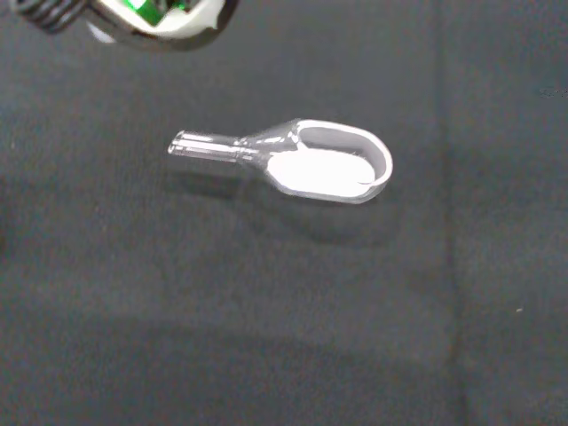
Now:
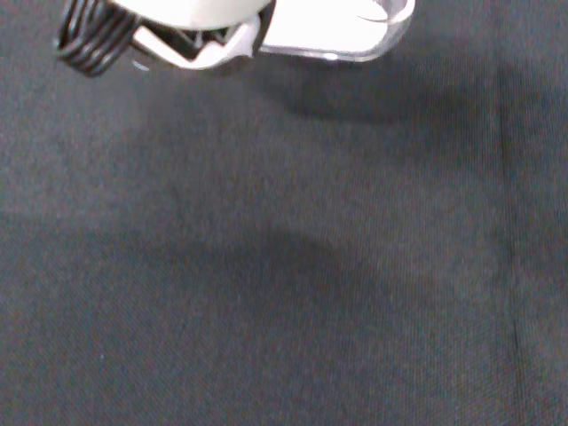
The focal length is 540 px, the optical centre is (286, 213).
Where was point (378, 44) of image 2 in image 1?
[363, 195]
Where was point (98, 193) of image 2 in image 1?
[181, 302]
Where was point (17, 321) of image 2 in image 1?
[138, 393]
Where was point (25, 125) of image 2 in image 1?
[126, 252]
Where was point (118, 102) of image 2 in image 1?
[189, 234]
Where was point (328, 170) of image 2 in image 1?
[335, 284]
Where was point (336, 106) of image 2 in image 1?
[338, 237]
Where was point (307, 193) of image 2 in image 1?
[321, 300]
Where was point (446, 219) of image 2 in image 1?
[413, 319]
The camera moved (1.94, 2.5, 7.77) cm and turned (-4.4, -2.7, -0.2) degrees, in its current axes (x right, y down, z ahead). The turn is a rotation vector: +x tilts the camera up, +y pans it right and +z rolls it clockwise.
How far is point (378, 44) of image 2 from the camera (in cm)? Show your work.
Match in image 1: (363, 195)
Lens distortion: small
With the camera's turn undone = (363, 195) rotated by (4.4, 2.7, 0.2) degrees = (390, 153)
Shift in y = 153 - 44 = 109 px
Pixels from centre = 153 - 213 = -60 px
Depth = (focal length * move down - pixels from centre * move ahead) / shift = (540 * 2.5 - (-60) * 7.77) / 109 = (1350 - (-466.2)) / 109 = 1816.2 / 109 = 16.7 cm
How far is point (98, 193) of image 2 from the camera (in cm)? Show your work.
Match in image 1: (181, 302)
Lens distortion: small
With the camera's turn undone = (181, 302) rotated by (4.4, 2.7, 0.2) degrees = (208, 259)
Shift in x = 208 - 98 = 110 px
Pixels from centre = 208 - 286 = -78 px
Depth = (focal length * move right - pixels from centre * move ahead) / shift = (540 * 1.94 - (-78) * 7.77) / 110 = (1047.6 - (-606.06)) / 110 = 1653.66 / 110 = 15.0 cm
